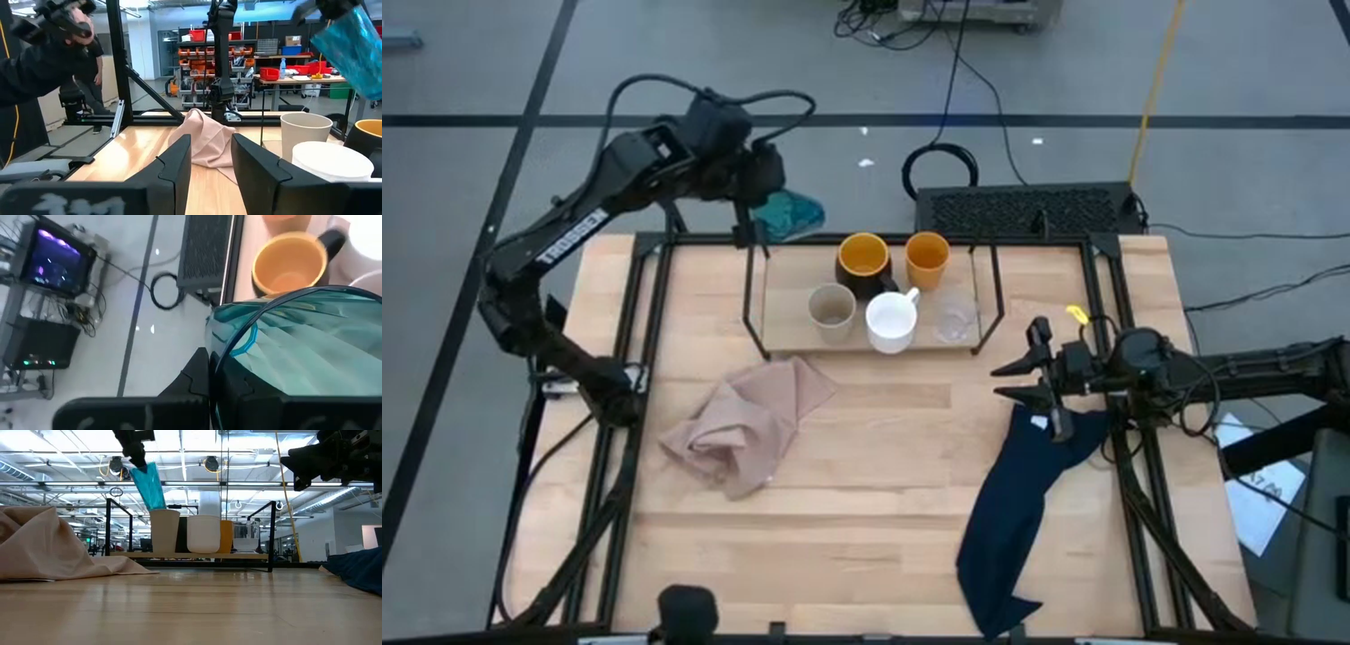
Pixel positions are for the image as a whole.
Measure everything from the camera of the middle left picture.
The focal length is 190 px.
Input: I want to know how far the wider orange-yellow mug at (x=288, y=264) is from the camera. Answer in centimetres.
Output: 27 centimetres
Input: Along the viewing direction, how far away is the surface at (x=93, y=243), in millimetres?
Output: 1981 millimetres
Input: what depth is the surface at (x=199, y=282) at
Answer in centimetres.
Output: 82 centimetres
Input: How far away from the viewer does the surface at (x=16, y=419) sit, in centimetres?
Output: 233 centimetres
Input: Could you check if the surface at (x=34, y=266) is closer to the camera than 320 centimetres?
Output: yes
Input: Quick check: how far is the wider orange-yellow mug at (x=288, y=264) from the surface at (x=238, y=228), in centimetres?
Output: 22 centimetres
